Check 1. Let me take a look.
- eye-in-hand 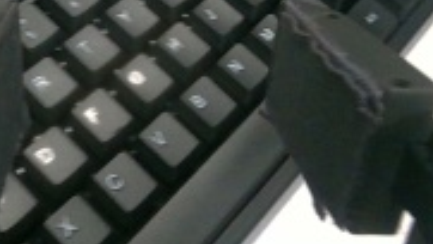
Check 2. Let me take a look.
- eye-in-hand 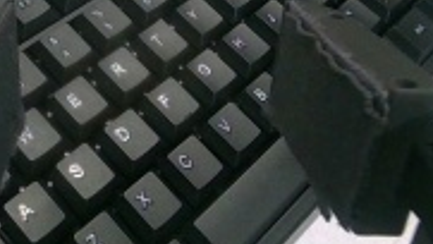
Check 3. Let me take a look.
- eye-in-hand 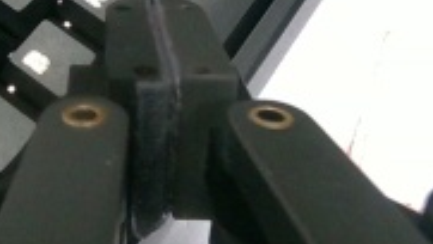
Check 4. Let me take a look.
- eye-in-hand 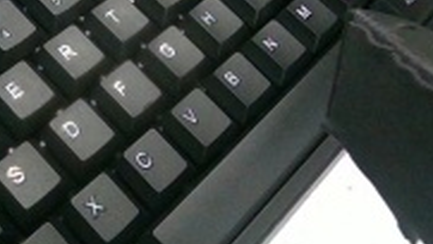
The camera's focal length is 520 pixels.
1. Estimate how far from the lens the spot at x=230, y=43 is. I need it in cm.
about 16.5 cm
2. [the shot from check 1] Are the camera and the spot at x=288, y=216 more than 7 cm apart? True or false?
true
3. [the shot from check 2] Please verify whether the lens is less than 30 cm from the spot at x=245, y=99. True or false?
true
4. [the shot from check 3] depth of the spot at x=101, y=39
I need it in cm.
about 10.7 cm
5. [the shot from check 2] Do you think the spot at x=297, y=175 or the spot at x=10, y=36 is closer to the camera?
the spot at x=10, y=36
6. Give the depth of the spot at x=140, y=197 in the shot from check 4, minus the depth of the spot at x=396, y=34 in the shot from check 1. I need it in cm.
-6.7 cm
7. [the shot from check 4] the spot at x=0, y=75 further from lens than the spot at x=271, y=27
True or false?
false
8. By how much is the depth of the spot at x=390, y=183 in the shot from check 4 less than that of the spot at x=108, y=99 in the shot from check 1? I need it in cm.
6.5 cm
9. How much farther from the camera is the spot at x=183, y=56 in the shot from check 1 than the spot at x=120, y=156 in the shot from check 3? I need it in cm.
10.2 cm
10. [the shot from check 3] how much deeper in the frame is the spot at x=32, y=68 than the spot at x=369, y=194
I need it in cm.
about 3.2 cm
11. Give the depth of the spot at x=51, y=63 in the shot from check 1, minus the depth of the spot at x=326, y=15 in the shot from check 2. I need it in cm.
4.8 cm
